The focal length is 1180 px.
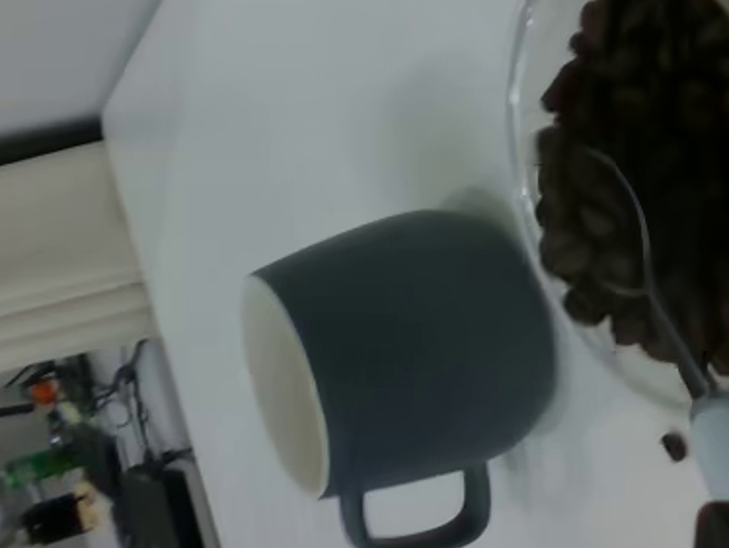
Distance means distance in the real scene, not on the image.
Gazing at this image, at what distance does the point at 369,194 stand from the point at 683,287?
0.996ft

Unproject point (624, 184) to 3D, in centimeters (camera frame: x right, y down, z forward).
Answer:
(4.7, -1.6, 21.3)

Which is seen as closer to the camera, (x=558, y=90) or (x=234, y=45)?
(x=558, y=90)

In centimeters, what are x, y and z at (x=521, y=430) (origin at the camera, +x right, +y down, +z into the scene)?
(5.3, 5.3, 40.1)

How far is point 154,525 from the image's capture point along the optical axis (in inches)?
59.88

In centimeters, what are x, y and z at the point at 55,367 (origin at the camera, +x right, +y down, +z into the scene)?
(-53.1, 16.1, 204.1)

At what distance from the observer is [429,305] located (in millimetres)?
376

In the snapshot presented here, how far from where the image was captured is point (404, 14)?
0.432 m

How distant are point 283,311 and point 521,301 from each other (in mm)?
78

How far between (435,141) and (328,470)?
0.133 m

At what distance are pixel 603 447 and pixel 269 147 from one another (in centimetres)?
28.1

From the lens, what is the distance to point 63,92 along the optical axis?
2.879ft

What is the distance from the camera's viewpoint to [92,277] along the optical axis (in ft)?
3.151

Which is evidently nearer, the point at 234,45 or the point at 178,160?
the point at 234,45

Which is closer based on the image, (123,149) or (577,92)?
(577,92)

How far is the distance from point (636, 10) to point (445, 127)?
227 millimetres

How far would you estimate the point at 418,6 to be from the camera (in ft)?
1.382

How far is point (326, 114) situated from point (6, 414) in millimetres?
1448

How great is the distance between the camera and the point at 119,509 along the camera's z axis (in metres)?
1.894

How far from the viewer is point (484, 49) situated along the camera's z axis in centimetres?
38.9

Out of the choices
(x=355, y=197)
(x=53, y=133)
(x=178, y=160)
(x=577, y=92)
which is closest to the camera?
(x=577, y=92)

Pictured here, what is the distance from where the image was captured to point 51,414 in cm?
247.4

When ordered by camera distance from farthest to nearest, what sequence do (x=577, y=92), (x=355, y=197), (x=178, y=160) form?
(x=178, y=160), (x=355, y=197), (x=577, y=92)
